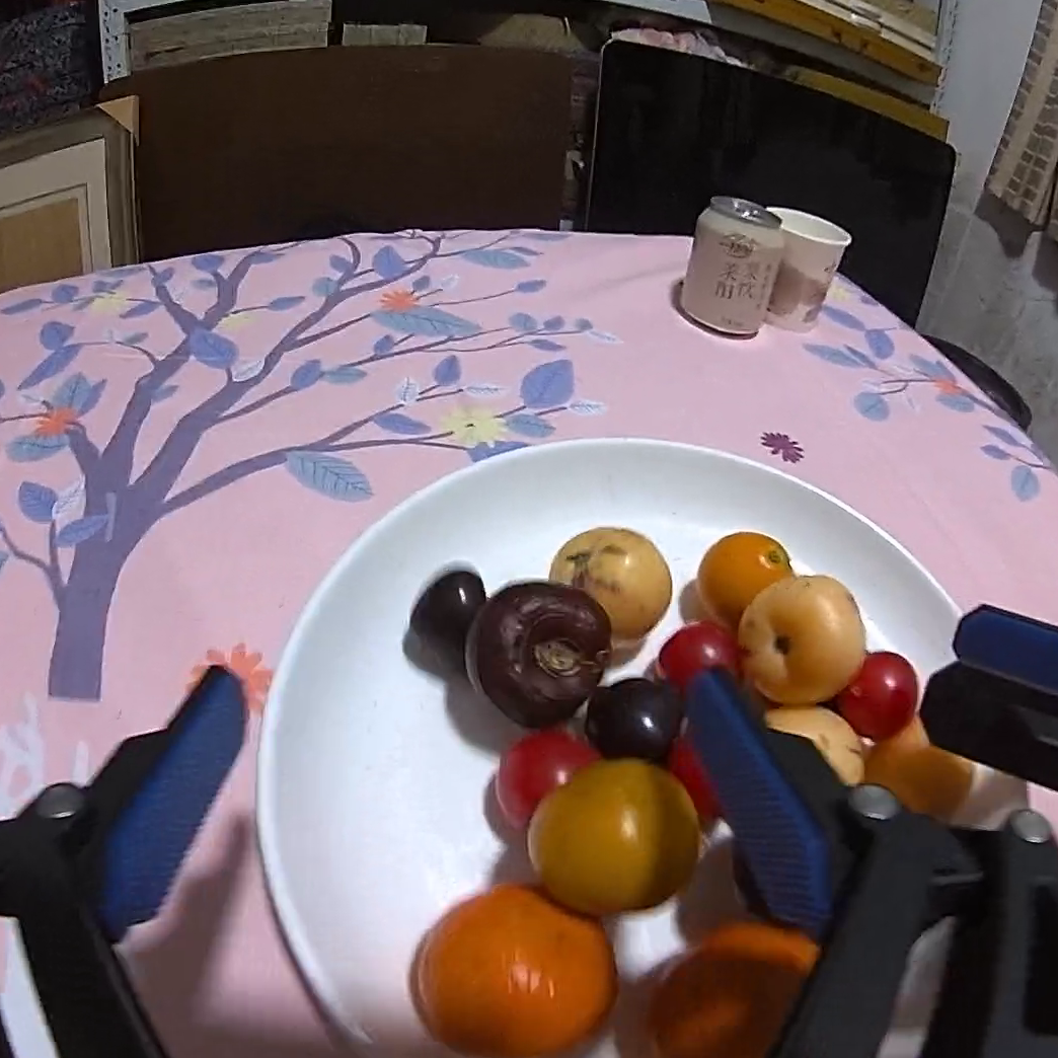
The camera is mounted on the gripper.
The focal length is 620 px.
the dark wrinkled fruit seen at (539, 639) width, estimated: 39 millimeters
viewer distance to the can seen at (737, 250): 364 millimeters
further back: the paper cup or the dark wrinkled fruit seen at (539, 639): The paper cup
